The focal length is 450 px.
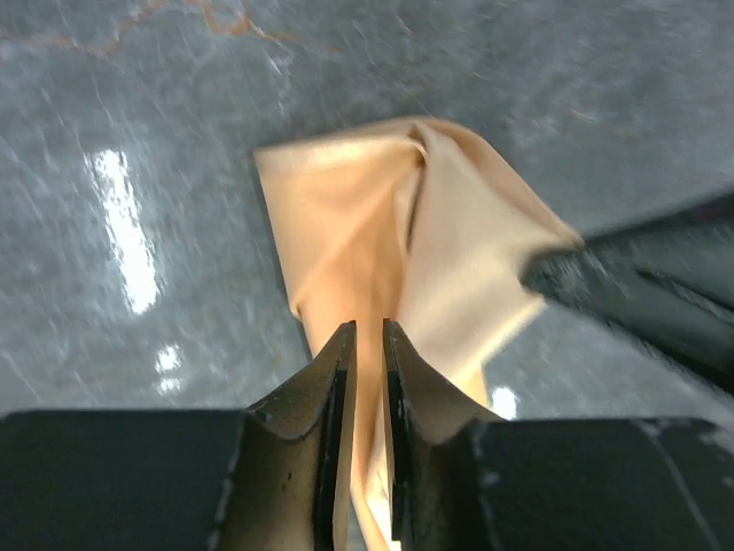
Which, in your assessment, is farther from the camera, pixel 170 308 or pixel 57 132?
pixel 170 308

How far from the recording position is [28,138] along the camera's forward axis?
164 millimetres

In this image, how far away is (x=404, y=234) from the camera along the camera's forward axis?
7.60 inches

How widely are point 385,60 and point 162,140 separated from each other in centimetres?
9.8

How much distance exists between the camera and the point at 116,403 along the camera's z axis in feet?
0.667

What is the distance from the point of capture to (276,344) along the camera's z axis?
21.7cm

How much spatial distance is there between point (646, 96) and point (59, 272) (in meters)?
0.293

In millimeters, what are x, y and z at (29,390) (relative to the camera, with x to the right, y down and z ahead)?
(-148, 49, 191)

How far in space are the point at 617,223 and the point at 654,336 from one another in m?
0.127

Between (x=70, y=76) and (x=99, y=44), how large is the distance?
16mm

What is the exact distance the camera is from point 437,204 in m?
0.177

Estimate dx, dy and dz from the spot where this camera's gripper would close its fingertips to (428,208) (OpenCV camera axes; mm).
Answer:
(23, -46, 30)

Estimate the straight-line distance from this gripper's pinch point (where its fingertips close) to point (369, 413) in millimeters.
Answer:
91

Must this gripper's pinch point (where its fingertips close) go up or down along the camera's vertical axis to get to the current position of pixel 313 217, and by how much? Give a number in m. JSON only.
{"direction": "up", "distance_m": 0.043}

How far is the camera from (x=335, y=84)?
0.189m

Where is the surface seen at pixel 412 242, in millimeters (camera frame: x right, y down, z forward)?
(16, -14, 186)

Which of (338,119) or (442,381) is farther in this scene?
(338,119)

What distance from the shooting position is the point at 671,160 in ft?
0.832

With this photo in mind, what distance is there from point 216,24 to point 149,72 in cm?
3.1

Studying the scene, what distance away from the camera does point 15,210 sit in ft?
0.556

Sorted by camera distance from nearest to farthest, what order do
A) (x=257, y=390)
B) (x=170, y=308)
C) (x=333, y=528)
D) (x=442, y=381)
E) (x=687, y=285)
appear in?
1. (x=333, y=528)
2. (x=442, y=381)
3. (x=687, y=285)
4. (x=170, y=308)
5. (x=257, y=390)

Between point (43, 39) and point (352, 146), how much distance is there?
0.376 feet

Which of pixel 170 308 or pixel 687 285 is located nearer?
pixel 687 285

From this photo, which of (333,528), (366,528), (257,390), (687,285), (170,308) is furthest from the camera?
(366,528)

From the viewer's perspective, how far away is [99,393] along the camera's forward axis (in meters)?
0.199

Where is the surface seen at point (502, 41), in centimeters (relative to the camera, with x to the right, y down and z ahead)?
(5.9, -10.8, 20.5)

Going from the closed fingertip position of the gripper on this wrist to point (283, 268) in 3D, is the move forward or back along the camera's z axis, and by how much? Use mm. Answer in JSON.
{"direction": "forward", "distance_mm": 46}
